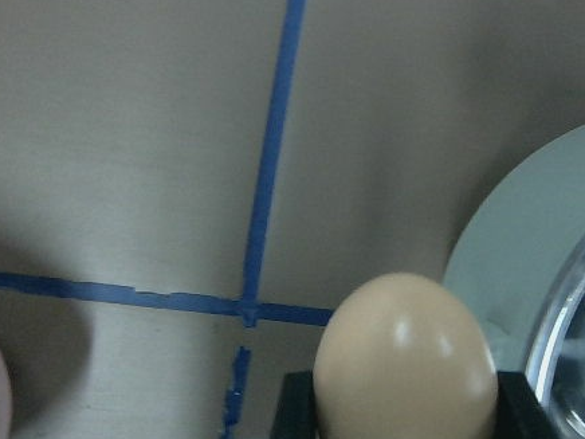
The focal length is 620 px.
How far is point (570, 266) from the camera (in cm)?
23.1
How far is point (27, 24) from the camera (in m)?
0.326
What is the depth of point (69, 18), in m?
0.329
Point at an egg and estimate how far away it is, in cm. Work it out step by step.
Position in the image: (405, 372)
Edge pixels: (314, 390), (497, 390)
Span in pixels = 497 - 314 = 183 px
True span: about 4.1 cm
Distance = focal length * true span / span in pixels = 620 * 4.1 / 183 = 13.9 cm
